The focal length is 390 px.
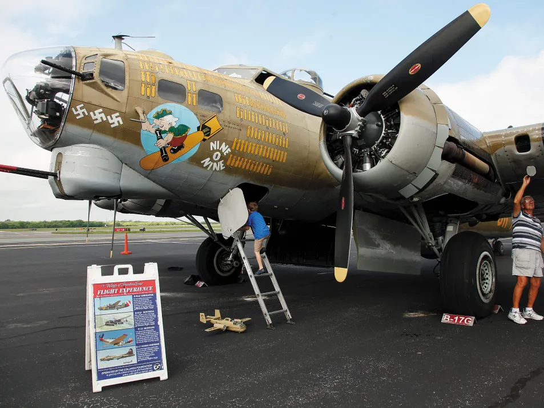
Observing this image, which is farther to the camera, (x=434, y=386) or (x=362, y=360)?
(x=362, y=360)

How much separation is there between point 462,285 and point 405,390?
273 cm

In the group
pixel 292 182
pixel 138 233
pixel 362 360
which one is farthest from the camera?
pixel 138 233

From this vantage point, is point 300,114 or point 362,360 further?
point 300,114

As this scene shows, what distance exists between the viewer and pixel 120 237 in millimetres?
34927

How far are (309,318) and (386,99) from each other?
3316 millimetres

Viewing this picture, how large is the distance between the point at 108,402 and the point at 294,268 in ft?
32.4

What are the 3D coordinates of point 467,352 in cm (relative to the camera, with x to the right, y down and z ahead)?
(213, 162, 421)

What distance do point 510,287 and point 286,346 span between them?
20.5ft

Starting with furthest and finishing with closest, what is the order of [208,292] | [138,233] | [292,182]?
[138,233]
[208,292]
[292,182]

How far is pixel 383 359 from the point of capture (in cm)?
403

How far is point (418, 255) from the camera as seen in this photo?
7.19 m

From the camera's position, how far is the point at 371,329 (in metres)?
5.19

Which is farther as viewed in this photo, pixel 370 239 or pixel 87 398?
pixel 370 239

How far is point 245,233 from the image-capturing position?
653 centimetres

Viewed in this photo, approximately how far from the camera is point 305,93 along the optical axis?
5956 mm

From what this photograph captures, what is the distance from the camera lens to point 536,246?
5.42 metres

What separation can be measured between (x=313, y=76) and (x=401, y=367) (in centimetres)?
622

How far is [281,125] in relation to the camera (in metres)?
6.40

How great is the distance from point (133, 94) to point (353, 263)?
35.4 ft

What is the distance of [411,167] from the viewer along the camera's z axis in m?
5.28

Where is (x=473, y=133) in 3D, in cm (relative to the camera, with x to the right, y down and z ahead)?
(321, -112, 618)

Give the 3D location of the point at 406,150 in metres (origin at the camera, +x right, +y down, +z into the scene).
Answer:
(1.79, -0.71, 5.18)
